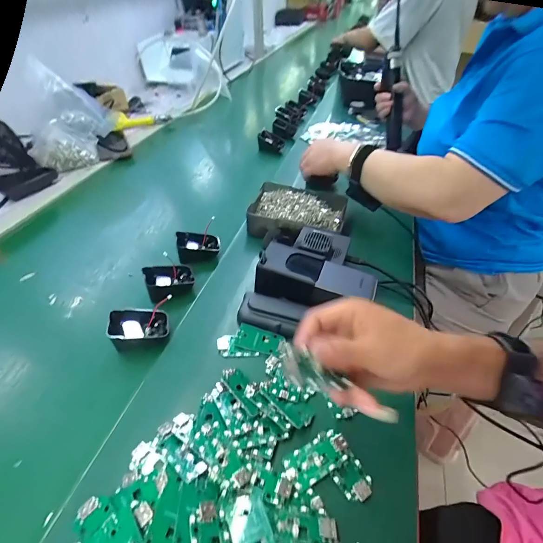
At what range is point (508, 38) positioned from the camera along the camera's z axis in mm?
520

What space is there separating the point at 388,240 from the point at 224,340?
0.409 meters

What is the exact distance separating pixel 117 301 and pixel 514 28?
2.484 ft

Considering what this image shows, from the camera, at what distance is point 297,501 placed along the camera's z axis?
288 millimetres

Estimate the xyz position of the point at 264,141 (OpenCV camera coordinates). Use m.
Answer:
(-0.017, -0.330, 0.829)

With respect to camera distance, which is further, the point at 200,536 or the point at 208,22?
the point at 208,22

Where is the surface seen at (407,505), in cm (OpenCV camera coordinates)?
(12.3, 21.2, 29.7)

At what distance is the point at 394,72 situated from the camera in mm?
761

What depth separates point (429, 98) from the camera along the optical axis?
4.629ft

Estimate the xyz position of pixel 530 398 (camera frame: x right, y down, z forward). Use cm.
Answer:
(20.6, 10.1, 26.0)

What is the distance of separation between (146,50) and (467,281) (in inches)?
51.96

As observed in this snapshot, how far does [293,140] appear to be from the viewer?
91.3 cm

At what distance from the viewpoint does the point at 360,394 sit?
248mm

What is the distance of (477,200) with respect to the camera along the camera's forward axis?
46.9 cm

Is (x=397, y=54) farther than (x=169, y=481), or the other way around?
(x=397, y=54)

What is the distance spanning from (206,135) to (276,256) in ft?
2.927

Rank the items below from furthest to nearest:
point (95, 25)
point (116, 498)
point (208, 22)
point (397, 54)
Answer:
point (208, 22) > point (95, 25) > point (397, 54) > point (116, 498)

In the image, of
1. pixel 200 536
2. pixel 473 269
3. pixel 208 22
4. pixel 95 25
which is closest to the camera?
pixel 200 536

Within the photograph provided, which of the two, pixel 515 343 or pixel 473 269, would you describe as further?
pixel 473 269

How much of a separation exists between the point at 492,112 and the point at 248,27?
143.9 cm

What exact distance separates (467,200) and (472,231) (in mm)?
174

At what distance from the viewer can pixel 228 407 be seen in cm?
33.9

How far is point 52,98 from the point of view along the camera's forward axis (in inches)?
27.07
